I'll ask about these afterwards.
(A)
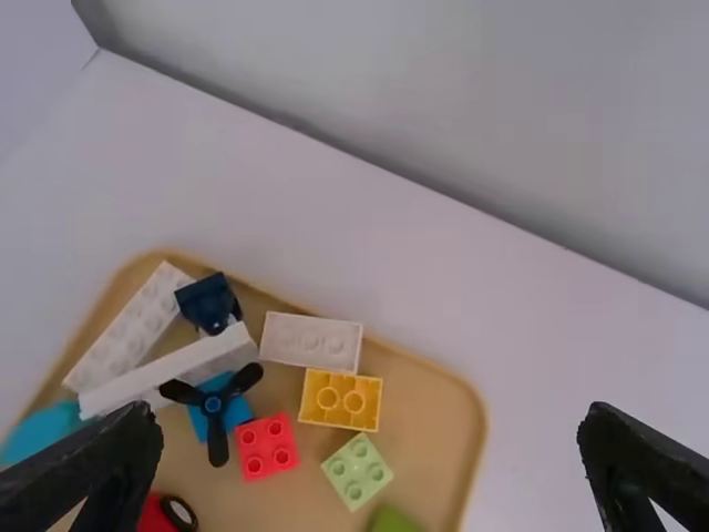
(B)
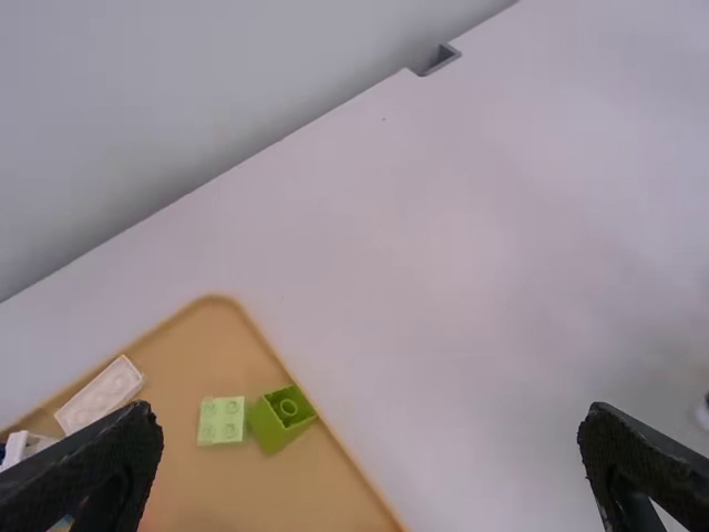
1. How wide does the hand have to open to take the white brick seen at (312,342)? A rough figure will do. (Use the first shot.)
3 cm.
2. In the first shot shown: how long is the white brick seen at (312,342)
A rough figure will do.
6 cm.
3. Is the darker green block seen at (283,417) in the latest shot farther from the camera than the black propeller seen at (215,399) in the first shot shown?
Yes.
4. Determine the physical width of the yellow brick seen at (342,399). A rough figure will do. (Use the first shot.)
3 cm.
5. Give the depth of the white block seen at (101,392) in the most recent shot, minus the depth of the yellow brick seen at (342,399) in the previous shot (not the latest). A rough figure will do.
7 cm.
